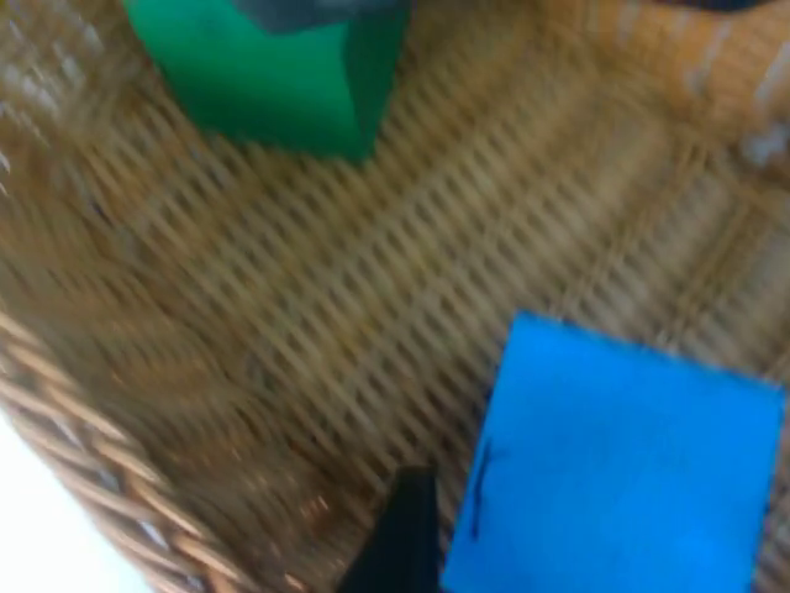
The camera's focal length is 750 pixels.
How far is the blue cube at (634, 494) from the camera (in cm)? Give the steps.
Real size ≈ 4.8 cm
Opposite edges: (477, 450), (760, 530)
Size in the image = sqrt((760 - 477)^2 + (530 - 450)^2) = 294 px
Distance from the camera = focal length * real size / size in the image = 750 * 4.8 / 294 = 12.2 cm
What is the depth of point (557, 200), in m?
0.203
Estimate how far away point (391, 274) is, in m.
0.201
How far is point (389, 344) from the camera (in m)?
0.195
